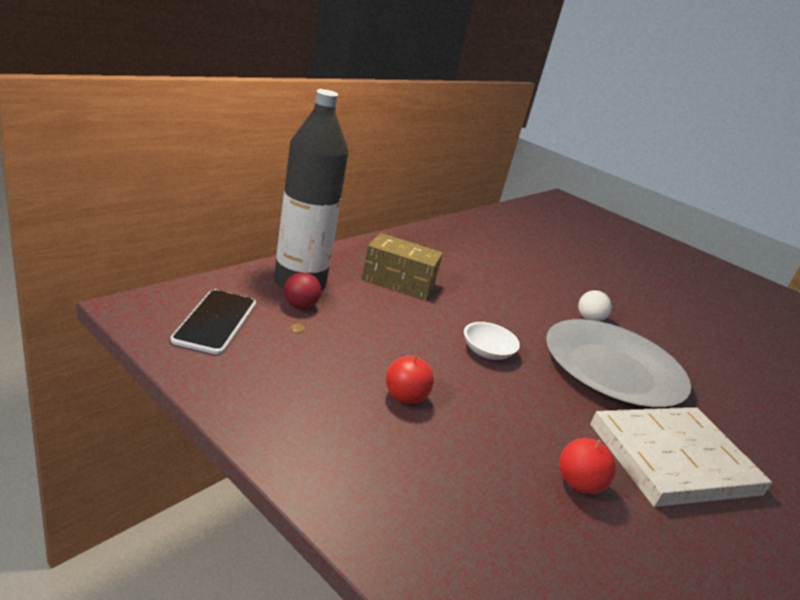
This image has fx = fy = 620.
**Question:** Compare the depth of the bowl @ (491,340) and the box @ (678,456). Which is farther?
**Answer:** bowl

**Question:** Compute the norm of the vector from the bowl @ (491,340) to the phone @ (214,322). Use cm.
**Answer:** 42.4

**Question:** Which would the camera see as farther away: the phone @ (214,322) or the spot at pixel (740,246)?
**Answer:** spot at pixel (740,246)

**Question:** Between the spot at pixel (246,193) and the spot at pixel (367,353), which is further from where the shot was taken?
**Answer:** spot at pixel (246,193)

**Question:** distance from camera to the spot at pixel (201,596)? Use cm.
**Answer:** 131.9

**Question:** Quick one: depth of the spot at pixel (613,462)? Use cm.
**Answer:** 71.3

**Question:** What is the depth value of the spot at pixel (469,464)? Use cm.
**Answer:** 73.5

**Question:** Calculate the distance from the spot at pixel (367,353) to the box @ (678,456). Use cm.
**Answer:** 43.4

